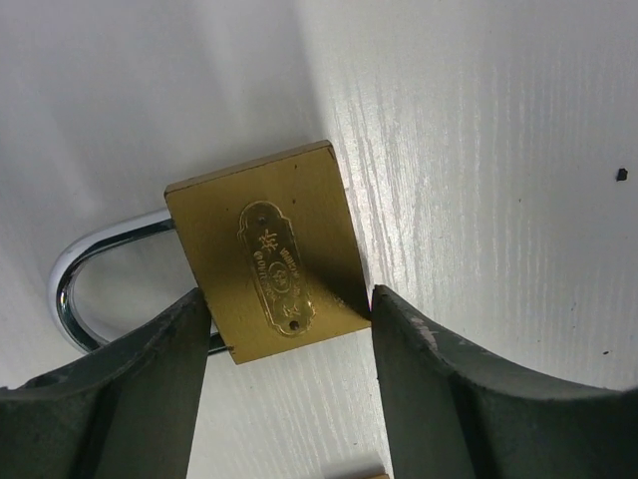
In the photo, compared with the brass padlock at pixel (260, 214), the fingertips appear lower.
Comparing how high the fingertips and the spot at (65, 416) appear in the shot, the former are higher.
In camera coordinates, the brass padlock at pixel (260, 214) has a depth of 12 cm.
